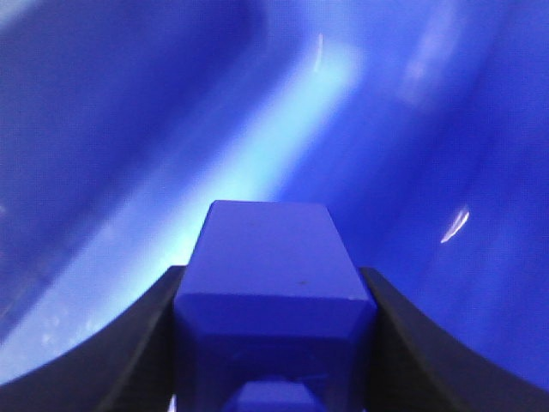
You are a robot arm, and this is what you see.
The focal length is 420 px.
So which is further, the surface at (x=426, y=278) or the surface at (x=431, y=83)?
the surface at (x=431, y=83)

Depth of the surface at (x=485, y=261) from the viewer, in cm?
28.6 centimeters

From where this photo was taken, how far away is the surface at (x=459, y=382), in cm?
6.6 centimeters

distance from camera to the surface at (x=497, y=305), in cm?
27.1 centimeters

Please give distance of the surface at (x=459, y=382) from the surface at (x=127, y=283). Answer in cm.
27.5 centimeters

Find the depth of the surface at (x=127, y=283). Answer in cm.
30.4 centimeters

